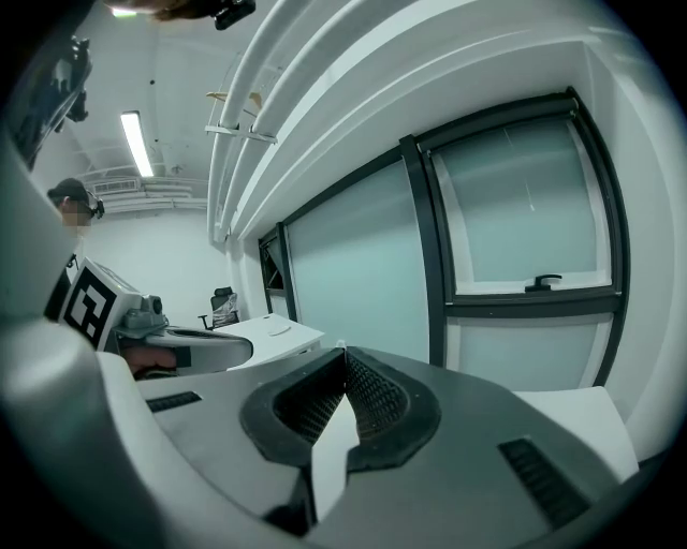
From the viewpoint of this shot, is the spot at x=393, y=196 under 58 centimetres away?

No

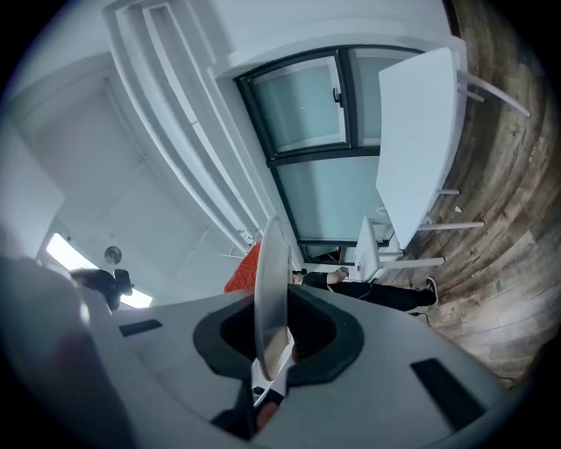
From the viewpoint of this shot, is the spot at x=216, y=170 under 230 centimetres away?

Yes

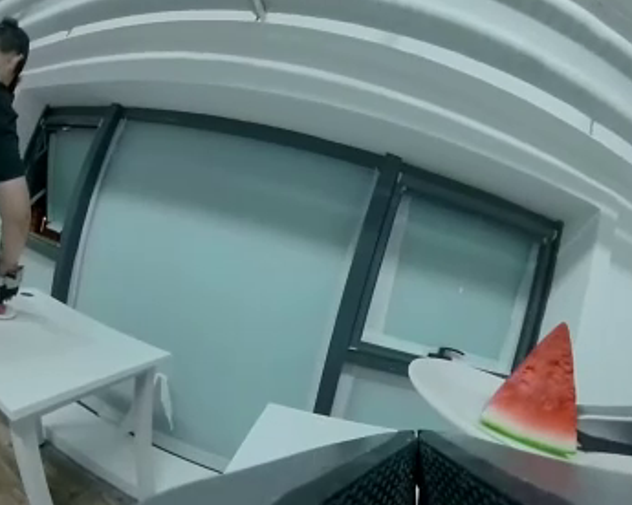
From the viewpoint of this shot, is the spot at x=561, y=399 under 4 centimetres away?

No

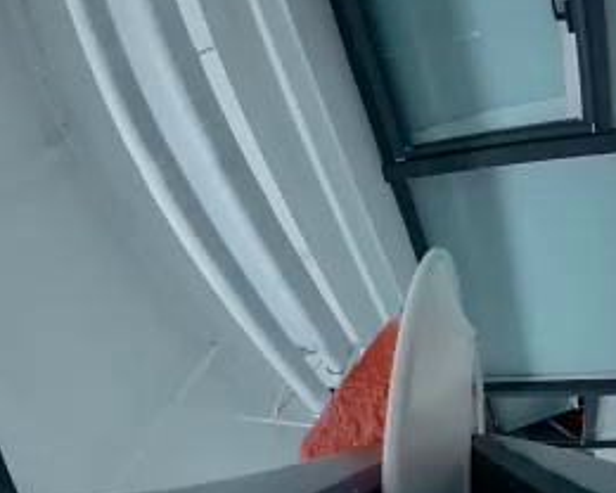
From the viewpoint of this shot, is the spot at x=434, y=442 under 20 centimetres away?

Yes

